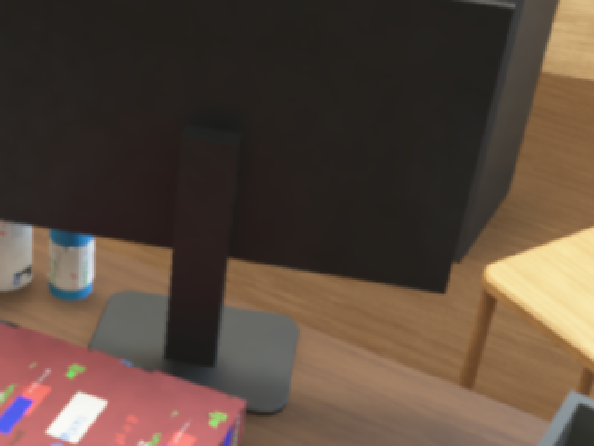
[request] From this vantage point, how far off is the surface at <40, 251>? Use m. Just the number.
[reply] 1.425
[request] In this image, which is closer: the surface at <37, 428> or the surface at <136, 309>?
[reply] surface at <37, 428>
[request] Is the camera more than 2m away from the surface at <271, 51>?
[reply] no
[request] Looking at this photo, what's the depth of the surface at <235, 9>? Use m. Just the number.
[reply] 1.083
[request] depth from camera for the surface at <333, 197>
Use m. Just the number.
[reply] 1.174
[request] How far is it from the surface at <37, 428> over to the surface at <271, 51>? Use m. Just the number.
[reply] 0.408
[request] What depth does the camera see the surface at <452, 107> at? Use m. Just the number.
[reply] 1.110
